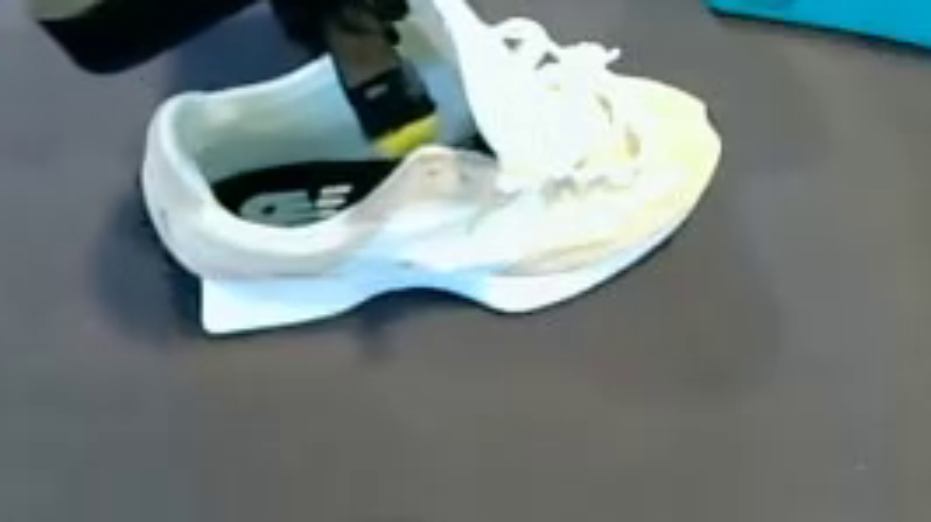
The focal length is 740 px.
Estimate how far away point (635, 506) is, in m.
0.340
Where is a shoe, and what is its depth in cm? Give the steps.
Position in the image: (558, 176)
Edges: (204, 279), (614, 74)
Size in the image = √((614 − 204)² + (279 − 74)²) = 458 px
Actual size ≈ 20.8 cm
Depth = focal length × actual size / size in the image = 740 × 20.8 / 458 = 33.6 cm
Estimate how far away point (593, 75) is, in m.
0.311
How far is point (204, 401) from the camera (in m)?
0.360
